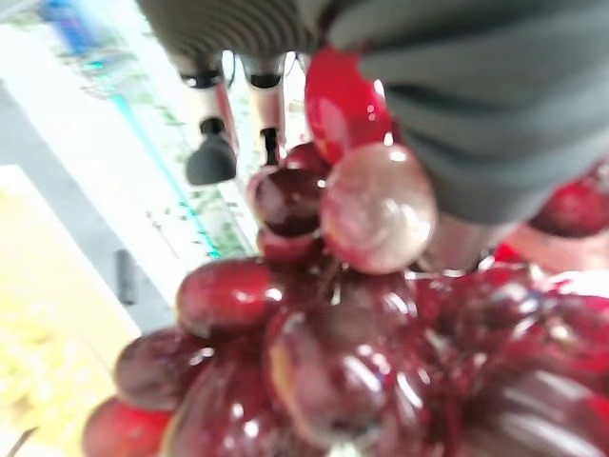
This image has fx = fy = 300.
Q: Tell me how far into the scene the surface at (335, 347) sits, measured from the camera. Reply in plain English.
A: The surface at (335, 347) lies at roughly 2.5 inches from the camera.
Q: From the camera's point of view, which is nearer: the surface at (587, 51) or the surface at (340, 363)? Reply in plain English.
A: Of the surface at (587, 51) and the surface at (340, 363), the shallower in depth is the surface at (587, 51).
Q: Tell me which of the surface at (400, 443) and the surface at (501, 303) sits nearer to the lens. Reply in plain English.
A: Between the surface at (400, 443) and the surface at (501, 303), the one more in the foreground is the surface at (400, 443).
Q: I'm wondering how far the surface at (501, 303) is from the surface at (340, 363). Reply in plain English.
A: From the surface at (340, 363) to the surface at (501, 303) it is 2.1 inches.
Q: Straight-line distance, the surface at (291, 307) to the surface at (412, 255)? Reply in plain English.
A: A straight line from the surface at (291, 307) to the surface at (412, 255) would be 1.3 inches long.
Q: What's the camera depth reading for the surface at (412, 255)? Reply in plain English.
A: The scene depth at the surface at (412, 255) is 2.9 inches.
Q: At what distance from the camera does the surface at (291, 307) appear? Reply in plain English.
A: The camera sees the surface at (291, 307) at a depth of 3.1 inches.
